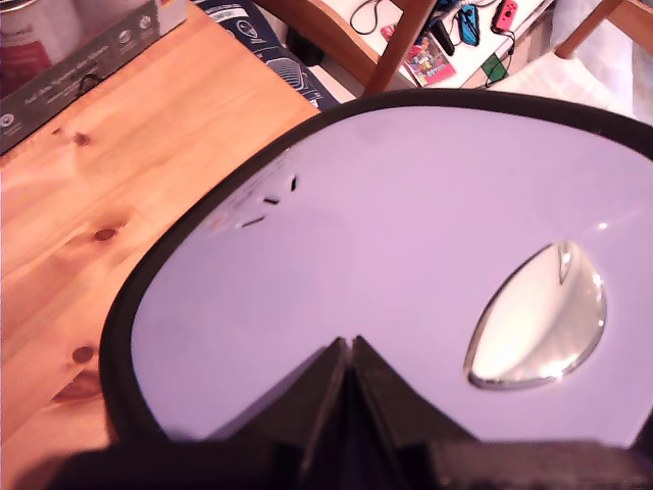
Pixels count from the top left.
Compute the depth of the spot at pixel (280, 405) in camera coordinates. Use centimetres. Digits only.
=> 9.3
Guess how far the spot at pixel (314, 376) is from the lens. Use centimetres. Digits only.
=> 10.5
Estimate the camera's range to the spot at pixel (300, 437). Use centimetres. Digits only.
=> 8.0
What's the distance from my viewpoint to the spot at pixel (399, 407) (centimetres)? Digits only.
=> 9.0
